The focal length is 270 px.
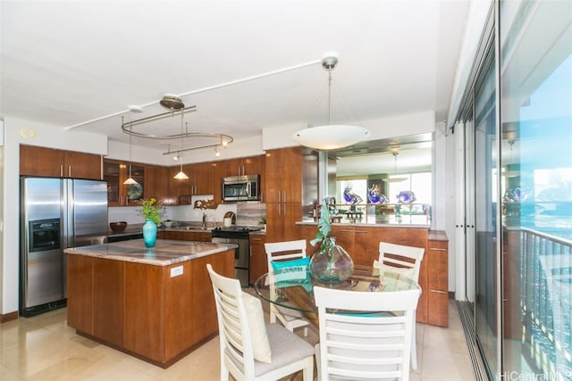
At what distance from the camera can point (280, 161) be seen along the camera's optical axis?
160 inches

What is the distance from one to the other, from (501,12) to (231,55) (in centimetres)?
168

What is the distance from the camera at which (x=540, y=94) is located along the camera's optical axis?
1.15 meters

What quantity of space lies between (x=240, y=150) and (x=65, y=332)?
340 cm

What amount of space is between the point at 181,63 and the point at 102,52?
548 millimetres

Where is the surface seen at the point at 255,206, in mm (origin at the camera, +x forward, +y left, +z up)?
(5148, 586, -306)

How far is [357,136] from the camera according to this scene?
6.72 ft

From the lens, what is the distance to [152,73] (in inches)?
91.2

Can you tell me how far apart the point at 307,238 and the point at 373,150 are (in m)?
1.74

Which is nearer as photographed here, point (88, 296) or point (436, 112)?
point (88, 296)

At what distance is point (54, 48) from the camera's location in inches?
76.7

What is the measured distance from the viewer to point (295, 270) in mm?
2355

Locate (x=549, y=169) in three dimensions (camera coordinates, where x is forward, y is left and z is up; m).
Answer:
(1.06, -1.03, 0.08)

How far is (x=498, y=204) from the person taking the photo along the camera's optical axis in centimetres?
163

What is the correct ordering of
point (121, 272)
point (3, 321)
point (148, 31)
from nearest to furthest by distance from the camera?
point (148, 31)
point (121, 272)
point (3, 321)

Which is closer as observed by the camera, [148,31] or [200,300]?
[148,31]

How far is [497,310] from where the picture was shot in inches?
64.0

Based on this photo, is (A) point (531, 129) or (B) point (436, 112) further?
(B) point (436, 112)

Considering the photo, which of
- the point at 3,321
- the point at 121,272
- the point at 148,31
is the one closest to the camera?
the point at 148,31

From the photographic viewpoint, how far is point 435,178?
12.4 feet

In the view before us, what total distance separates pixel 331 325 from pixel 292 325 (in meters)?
0.94

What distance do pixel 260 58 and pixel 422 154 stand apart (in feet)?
9.54

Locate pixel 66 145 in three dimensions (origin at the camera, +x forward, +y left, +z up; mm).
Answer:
(3943, 3195, 651)
